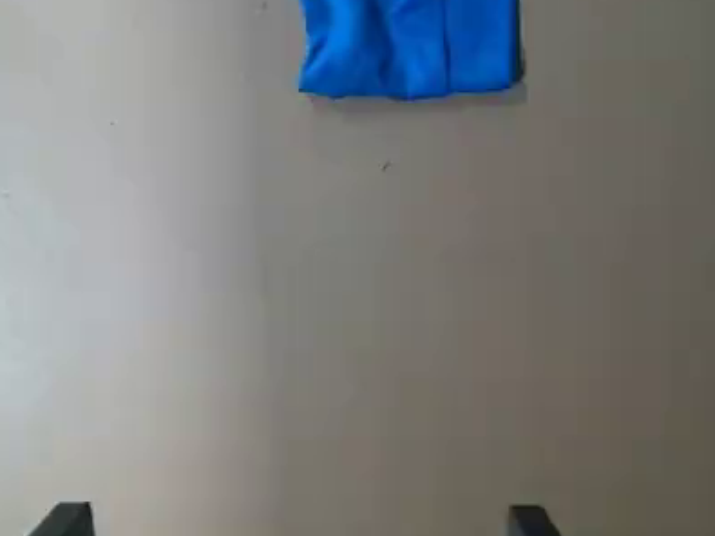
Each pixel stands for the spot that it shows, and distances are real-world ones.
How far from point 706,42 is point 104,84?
47.9 cm

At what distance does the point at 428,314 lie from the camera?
60.4cm

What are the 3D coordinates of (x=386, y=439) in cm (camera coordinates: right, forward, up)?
(2.6, 63.2, -15.4)

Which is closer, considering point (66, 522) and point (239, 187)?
point (66, 522)

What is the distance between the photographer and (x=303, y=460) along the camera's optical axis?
0.638 metres

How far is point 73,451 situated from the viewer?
636 millimetres

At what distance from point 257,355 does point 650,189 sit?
359 millimetres

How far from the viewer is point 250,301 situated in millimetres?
602

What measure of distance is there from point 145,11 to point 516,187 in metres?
0.328

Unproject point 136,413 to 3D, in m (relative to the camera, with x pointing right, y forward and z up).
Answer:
(-0.199, 0.627, -0.131)

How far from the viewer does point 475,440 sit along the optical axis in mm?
632

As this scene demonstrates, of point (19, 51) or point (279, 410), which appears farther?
point (279, 410)

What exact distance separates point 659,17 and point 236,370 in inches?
17.77

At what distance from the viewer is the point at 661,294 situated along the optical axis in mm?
599

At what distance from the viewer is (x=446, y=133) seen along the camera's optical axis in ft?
1.863

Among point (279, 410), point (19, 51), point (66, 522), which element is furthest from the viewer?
point (279, 410)

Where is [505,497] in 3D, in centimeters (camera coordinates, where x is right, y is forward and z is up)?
(13.6, 64.6, -21.1)

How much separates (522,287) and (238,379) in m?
0.260

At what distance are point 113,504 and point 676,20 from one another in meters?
0.639

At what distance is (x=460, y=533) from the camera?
65.5cm

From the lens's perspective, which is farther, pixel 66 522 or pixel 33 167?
pixel 33 167

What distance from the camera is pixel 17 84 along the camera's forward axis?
0.559m

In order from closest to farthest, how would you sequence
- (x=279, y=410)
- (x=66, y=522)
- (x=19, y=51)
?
(x=66, y=522), (x=19, y=51), (x=279, y=410)
